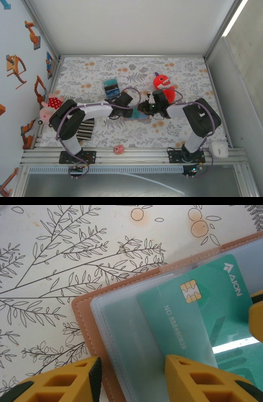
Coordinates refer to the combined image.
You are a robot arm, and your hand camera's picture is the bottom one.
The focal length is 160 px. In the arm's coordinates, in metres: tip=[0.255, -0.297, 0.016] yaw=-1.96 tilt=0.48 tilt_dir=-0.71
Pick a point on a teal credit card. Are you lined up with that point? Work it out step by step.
Teal credit card: pixel (197, 315)
Spot straight below the gripper: (133, 363)
Error right in the image ≈ 0.037 m
Error up in the image ≈ 0.027 m
Image right, in the arm's axes = (cos(yaw), sin(yaw)) = (cos(-1.96), sin(-1.96)) = (-0.379, -0.925)
Image up, in the arm's axes = (-sin(yaw), cos(yaw)) = (0.925, -0.379)
Move = error right × image right + error up × image up = 0.037 × (-0.379, -0.925) + 0.027 × (0.925, -0.379) = (0.011, -0.044) m
Goal = tip + move = (0.255, -0.297) + (0.011, -0.044) = (0.266, -0.341) m
Distance to move = √(0.011² + (-0.044)²) = 0.045 m
Lined up (within 0.02 m)? 0.045 ≥ 0.02, so no
